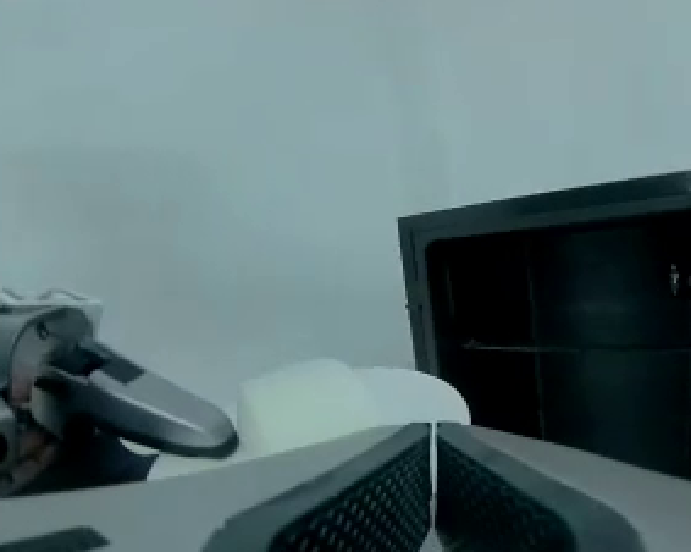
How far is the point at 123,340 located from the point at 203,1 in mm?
636

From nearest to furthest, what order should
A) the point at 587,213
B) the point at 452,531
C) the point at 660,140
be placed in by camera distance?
1. the point at 452,531
2. the point at 587,213
3. the point at 660,140

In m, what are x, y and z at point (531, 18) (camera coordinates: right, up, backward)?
(0.410, 0.610, -0.671)

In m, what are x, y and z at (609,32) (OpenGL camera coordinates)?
(0.536, 0.521, -0.554)

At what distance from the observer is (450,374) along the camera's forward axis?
1.461 ft

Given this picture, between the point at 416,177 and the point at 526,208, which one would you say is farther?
the point at 416,177

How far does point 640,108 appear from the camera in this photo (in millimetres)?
539

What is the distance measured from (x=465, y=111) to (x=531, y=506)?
0.93 m

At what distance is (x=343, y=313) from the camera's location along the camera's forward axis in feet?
2.68

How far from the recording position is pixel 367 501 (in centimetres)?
8.1

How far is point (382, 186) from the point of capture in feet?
2.97

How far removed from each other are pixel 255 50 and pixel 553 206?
2.265 feet

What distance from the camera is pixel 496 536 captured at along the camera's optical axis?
0.07 meters

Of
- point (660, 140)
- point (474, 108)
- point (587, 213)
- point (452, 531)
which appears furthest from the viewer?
point (474, 108)

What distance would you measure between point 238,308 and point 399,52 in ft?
2.68

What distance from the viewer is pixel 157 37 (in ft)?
1.91

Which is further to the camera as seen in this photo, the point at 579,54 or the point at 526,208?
the point at 579,54

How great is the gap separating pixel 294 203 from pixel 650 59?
800 mm

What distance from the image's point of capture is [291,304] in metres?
0.74

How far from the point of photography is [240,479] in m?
0.08

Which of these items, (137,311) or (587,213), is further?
(137,311)

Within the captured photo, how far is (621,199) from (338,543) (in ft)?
1.00

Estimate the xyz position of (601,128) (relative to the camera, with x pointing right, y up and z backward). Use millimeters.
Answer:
(521, 308, -606)
